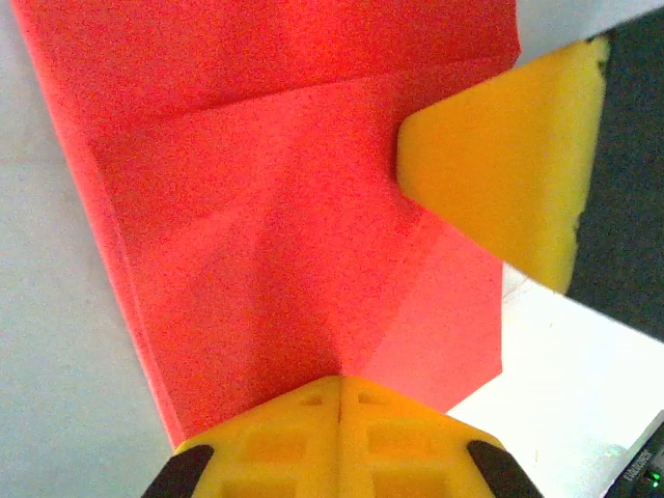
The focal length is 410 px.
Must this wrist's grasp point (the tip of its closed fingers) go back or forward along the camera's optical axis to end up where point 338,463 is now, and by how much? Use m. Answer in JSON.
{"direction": "back", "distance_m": 0.035}

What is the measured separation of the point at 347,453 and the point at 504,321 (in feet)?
0.297

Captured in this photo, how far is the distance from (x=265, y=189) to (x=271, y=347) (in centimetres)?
3.1

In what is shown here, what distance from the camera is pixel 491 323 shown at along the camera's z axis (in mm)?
126

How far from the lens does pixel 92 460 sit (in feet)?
0.211

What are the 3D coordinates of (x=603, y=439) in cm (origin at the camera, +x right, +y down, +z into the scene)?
(17.2, 12.2, 25.7)

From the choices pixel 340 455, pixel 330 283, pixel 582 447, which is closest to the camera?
pixel 340 455

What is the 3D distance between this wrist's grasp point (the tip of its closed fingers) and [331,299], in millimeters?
25

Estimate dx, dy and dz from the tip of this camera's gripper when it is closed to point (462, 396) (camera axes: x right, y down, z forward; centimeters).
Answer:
(4.0, 1.2, 3.6)

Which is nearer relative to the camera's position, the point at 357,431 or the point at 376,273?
the point at 357,431

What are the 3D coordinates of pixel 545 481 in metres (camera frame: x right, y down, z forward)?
(0.110, 0.121, 0.208)

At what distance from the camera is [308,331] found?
0.085 meters

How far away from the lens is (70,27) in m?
0.048

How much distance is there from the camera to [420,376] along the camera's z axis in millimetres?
113

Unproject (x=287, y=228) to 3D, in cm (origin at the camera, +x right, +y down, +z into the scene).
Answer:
(-0.8, -0.4, 7.5)

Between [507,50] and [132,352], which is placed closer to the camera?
[132,352]

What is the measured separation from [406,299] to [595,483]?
28.5 centimetres

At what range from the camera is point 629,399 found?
0.268 metres

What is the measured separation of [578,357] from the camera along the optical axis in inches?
7.30

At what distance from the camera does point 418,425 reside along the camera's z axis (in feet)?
0.229

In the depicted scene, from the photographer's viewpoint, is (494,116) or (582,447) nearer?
(494,116)

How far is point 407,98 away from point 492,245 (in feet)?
0.118

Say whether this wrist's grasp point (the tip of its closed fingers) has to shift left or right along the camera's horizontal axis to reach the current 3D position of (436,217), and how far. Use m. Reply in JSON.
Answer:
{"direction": "right", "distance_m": 0.023}

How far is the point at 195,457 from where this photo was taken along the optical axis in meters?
0.060

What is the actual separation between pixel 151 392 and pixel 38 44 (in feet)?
0.172

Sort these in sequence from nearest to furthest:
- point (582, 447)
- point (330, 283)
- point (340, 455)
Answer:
point (340, 455) < point (330, 283) < point (582, 447)
